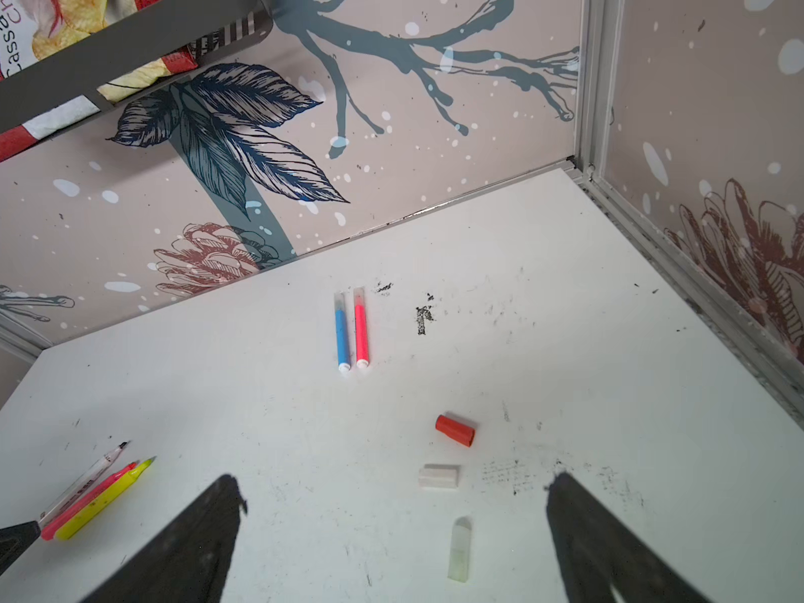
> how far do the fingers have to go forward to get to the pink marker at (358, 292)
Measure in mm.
~419 mm
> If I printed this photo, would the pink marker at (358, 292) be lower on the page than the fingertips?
No
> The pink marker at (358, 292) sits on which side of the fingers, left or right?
Left
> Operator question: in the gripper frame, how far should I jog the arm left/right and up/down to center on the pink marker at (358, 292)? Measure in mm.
53 mm left / 147 mm down
